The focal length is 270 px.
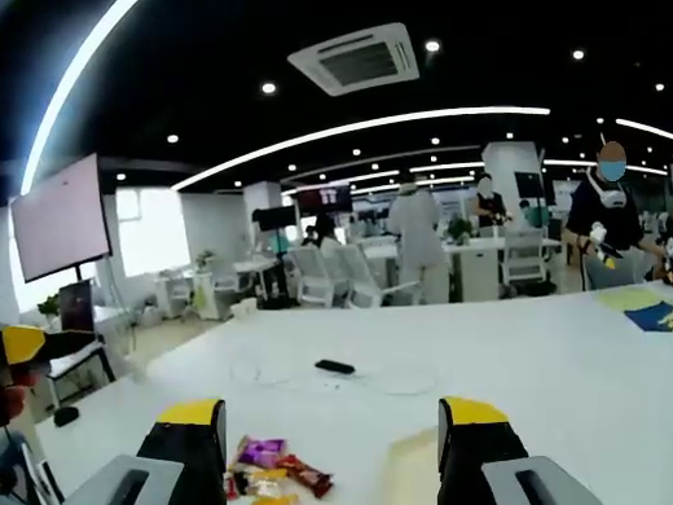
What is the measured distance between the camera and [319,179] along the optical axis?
226.57 inches

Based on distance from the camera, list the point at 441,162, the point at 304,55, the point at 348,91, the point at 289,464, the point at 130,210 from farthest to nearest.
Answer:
the point at 441,162 → the point at 130,210 → the point at 348,91 → the point at 304,55 → the point at 289,464

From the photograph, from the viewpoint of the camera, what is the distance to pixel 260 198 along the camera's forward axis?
5.81 metres

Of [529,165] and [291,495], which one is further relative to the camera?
[529,165]

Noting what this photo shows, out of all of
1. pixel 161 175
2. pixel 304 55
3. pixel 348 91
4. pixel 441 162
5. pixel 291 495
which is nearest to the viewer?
pixel 291 495

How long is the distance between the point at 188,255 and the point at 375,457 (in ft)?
19.07

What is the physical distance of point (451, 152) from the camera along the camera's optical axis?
514.4 cm

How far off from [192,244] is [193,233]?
24.0 centimetres

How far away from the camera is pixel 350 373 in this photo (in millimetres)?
620

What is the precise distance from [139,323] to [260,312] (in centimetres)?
414.9

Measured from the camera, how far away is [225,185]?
596.0cm

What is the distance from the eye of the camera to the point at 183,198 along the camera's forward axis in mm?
5204

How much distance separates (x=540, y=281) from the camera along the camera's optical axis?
229.9 cm

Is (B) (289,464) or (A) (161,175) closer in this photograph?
(B) (289,464)

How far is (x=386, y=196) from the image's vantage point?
511.2 centimetres

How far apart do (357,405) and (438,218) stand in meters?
2.10

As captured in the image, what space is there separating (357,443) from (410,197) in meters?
2.11

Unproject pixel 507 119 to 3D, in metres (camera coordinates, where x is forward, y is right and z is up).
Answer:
(3.977, 3.197, 2.563)

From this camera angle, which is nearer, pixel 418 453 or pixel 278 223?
pixel 418 453

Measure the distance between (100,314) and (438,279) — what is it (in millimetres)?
3268

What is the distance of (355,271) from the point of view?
1.99 m

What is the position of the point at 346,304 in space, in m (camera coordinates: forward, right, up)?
(2.205, 0.080, -0.426)

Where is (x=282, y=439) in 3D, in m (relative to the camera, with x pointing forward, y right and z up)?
(0.396, -0.095, -0.329)
